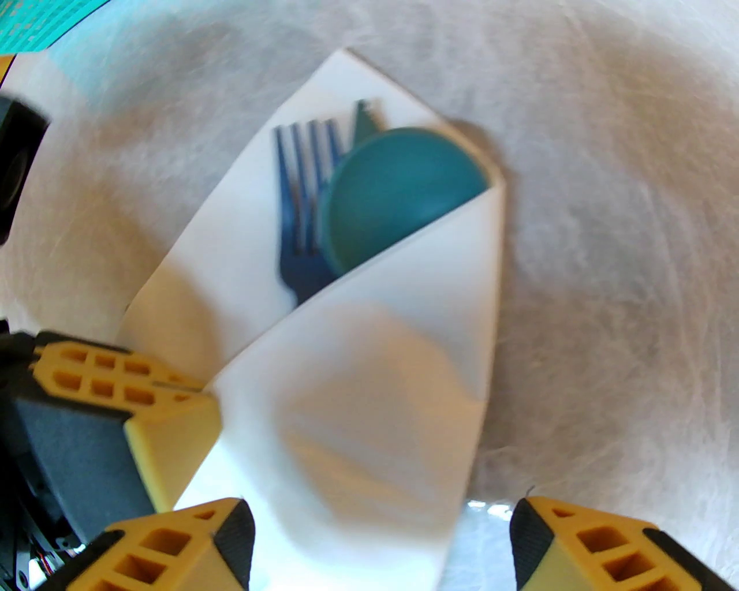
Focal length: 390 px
Input: Should you shift left or right to be lined up with the fork?
Output: left
Input: If the end effector should aim straight at the napkin @ (355, 399), what in-plane move is needed?
Output: left: 0.8 centimetres / up: 1.9 centimetres
Input: how far do I still have to push forward to be even with the teal spoon bowl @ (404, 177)
Output: 4.1 centimetres
Input: Measured only along the gripper's pointing direction, how far away from the fingertips is the napkin @ (355, 399)?
Output: 2.3 centimetres
Input: how much to nudge the hand left or right for the teal spoon bowl
Output: right: 0.5 centimetres
Input: How far in front of the end effector tip, along its axis, is the fork?
Output: 4.6 centimetres
